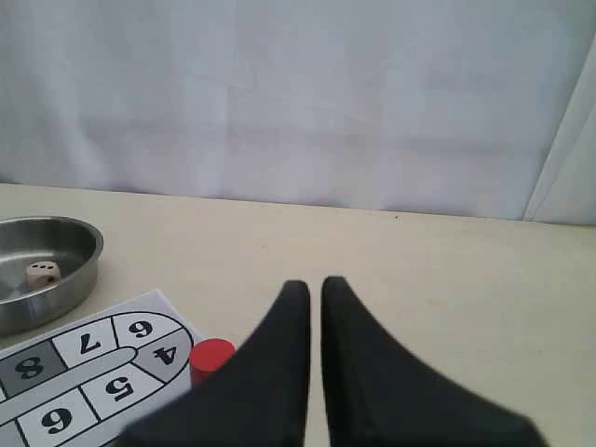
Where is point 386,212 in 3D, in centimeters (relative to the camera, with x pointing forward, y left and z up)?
(72.1, -14.1, -1.2)

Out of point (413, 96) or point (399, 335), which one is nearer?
point (399, 335)

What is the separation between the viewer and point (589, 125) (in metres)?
0.65

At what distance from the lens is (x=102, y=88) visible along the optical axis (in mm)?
676

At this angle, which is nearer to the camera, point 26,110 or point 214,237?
point 214,237

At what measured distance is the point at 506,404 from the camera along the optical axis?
387mm

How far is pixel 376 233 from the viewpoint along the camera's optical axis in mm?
657

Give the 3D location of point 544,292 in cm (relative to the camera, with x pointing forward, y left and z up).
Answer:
(54.2, -28.9, -10.2)

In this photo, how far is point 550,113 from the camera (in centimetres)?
65.6

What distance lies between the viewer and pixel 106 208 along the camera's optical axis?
0.69 metres

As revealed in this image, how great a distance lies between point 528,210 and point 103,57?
0.67 m

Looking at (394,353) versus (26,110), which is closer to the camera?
(394,353)

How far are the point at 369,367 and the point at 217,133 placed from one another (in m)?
0.65

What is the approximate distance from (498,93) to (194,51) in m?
0.43

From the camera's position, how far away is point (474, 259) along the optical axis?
1.986ft

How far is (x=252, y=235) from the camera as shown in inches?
24.82

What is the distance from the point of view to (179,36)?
63.6cm

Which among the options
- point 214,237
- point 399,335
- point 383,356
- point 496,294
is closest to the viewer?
point 383,356

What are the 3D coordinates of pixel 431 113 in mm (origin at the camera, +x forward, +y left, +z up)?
(665, -194, 133)

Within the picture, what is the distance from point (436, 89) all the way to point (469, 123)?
0.07m

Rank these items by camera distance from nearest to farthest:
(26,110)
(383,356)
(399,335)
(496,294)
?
(383,356) < (399,335) < (496,294) < (26,110)

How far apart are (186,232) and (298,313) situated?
555 millimetres

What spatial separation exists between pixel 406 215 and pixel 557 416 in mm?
377
